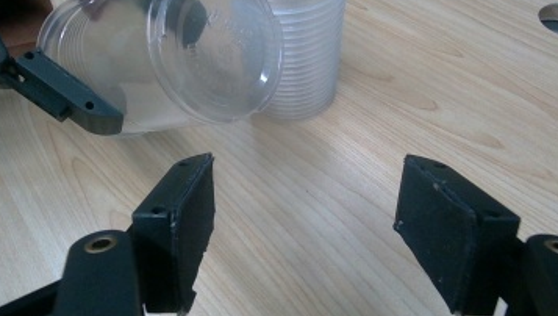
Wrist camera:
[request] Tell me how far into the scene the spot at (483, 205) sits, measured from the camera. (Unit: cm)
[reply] 7.4 cm
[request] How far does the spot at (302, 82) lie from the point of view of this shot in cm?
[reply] 22.3 cm
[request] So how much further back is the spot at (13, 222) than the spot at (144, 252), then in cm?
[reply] 15.4 cm
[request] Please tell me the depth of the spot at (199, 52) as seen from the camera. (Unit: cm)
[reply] 10.4 cm
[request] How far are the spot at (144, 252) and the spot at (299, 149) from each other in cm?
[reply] 18.2 cm
